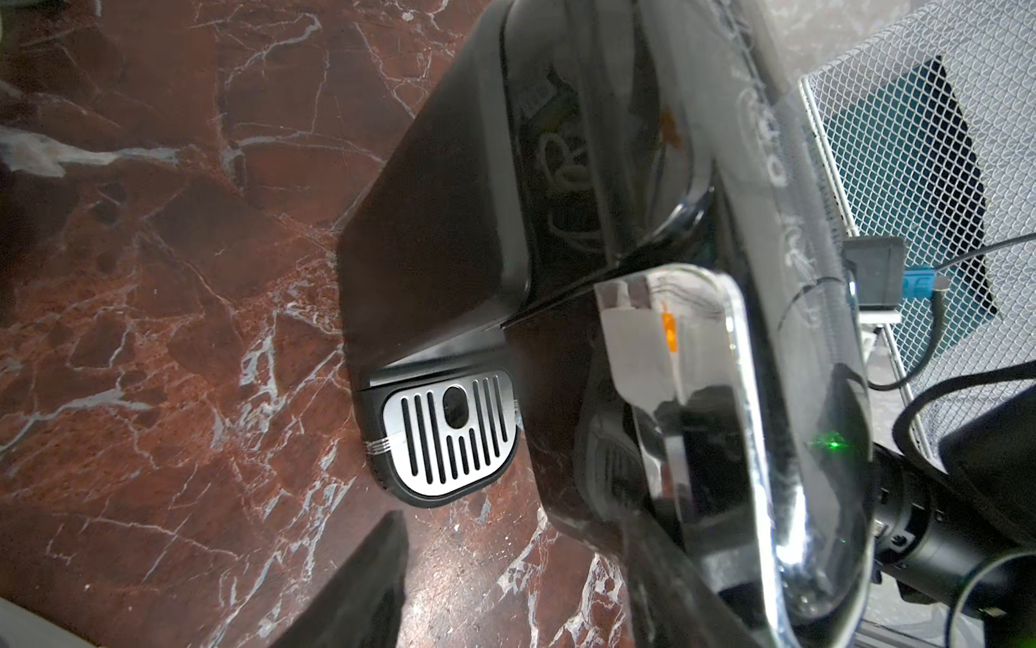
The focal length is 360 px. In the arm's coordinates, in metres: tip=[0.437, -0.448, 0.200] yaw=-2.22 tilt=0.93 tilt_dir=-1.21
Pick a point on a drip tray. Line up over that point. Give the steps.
Drip tray: at (440, 451)
Going straight down, the gripper lands at: (353, 471)
Error right in the image ~ 0.049 m
Error up in the image ~ 0.012 m
Image right, in the arm's axes = (cos(yaw), sin(yaw)) = (cos(-2.22), sin(-2.22)) = (-0.605, -0.797)
Image up, in the arm's axes = (-sin(yaw), cos(yaw)) = (0.797, -0.605)
Move = error right * image right + error up * image up = 0.049 * (-0.605, -0.797) + 0.012 * (0.797, -0.605) = (-0.020, -0.046) m
New position = tip + move = (0.437, -0.448) + (-0.020, -0.046) = (0.417, -0.494) m
Distance to move = sqrt((-0.020)**2 + (-0.046)**2) = 0.050 m
Lined up before moving (within 0.02 m)? 0.050 >= 0.02, so no
